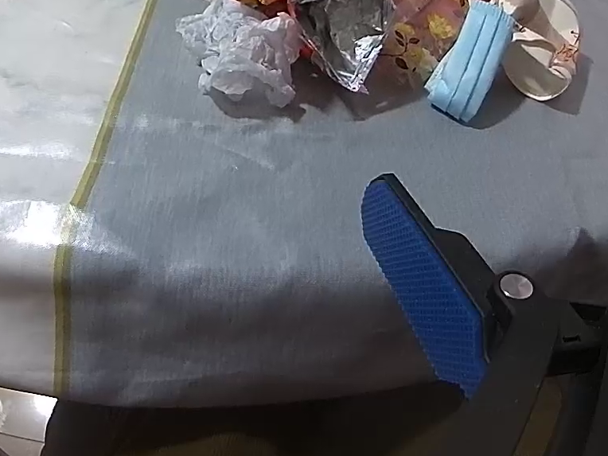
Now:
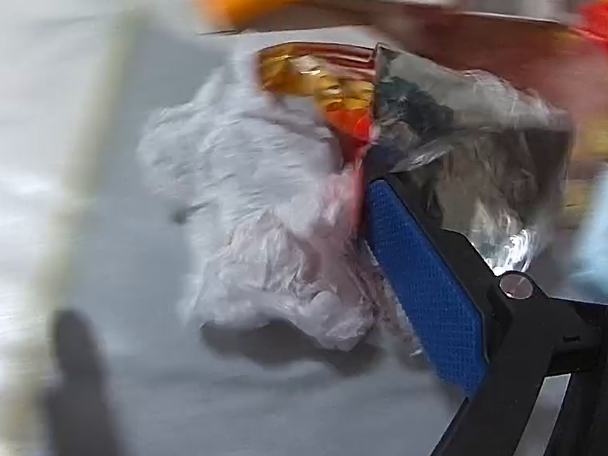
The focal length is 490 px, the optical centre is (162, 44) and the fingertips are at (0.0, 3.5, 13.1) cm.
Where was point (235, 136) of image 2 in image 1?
[225, 23]
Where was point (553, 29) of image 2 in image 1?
out of view
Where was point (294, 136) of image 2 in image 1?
[255, 17]
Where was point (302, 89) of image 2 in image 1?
out of view
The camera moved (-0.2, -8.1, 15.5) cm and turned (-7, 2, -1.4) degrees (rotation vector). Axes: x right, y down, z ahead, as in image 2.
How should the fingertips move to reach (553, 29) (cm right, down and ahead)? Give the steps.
Match in image 1: out of view, so can't triangulate
Depth by eye ≈ 16.2 cm
Right of the camera ≈ 16.9 cm
Down from the camera ≈ -0.6 cm
Offset = (right, down, depth) − fingertips = (16.9, -0.6, 16.2) − (0.0, 3.5, 13.1) = (16.9, -4.1, 3.1) cm
Between the fingers? no
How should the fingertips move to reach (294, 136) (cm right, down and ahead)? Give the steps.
Match in image 1: (255, 17)
Lens distortion: small
Without the rotation = (255, 17) rotated by (7, -2, 1.4) degrees = (240, -41)
Parallax in y = -41 − 136 = -177 px
Pixels from centre = -41 − 44 = -85 px
Depth = (focal length × move down − pixels from centre × move ahead) / parallax = (490 × (-8.1) − (-85) × 15.5) / (-177) = (-3969 − (-1317.5)) / (-177) = -2651.5 / (-177) = 15.0 cm
Right of the camera ≈ 4.2 cm
Down from the camera ≈ 2.9 cm
Offset = (right, down, depth) − fingertips = (4.2, 2.9, 15.0) − (0.0, 3.5, 13.1) = (4.2, -0.6, 1.9) cm
Between the fingers? no
